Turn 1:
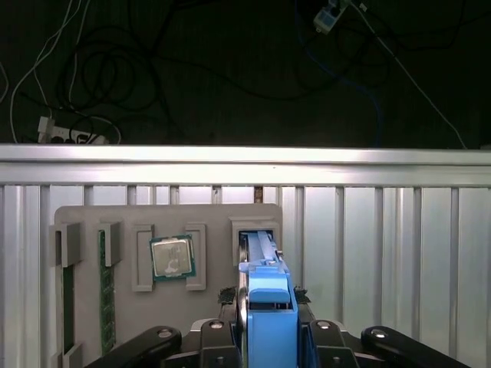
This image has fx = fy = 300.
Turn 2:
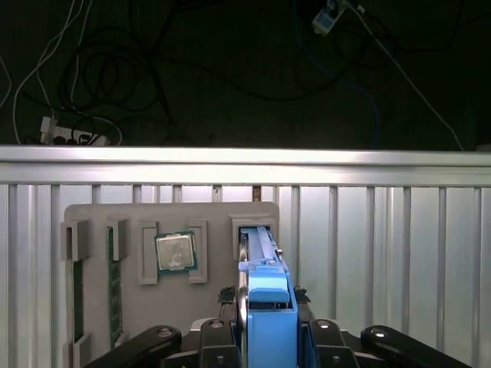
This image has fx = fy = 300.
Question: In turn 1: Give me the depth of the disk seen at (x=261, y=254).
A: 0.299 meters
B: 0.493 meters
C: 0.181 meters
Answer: C

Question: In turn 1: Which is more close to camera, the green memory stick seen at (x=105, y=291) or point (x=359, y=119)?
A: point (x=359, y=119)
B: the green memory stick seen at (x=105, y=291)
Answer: B

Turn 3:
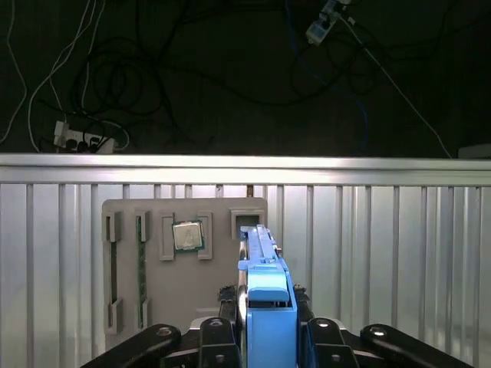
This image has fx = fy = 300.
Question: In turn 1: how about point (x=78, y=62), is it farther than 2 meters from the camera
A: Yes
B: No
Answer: B

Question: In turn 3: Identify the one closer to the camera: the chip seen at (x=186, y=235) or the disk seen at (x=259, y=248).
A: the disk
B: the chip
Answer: A

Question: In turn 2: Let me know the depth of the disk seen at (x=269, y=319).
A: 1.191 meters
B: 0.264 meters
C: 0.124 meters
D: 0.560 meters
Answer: C

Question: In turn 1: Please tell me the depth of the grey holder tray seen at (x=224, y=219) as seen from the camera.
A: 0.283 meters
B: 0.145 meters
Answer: A

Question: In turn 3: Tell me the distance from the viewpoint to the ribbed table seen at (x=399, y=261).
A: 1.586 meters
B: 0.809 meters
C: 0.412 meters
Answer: C

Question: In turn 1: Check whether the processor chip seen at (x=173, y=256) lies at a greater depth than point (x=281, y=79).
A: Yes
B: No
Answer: B

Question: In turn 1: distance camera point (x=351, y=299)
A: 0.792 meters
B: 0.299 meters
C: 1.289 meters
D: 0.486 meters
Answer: B

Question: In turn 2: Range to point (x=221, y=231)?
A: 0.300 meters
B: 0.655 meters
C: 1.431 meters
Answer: A

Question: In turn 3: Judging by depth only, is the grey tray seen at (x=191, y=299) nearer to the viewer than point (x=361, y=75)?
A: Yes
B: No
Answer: A

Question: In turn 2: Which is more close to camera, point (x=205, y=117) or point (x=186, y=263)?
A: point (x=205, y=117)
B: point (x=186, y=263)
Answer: B

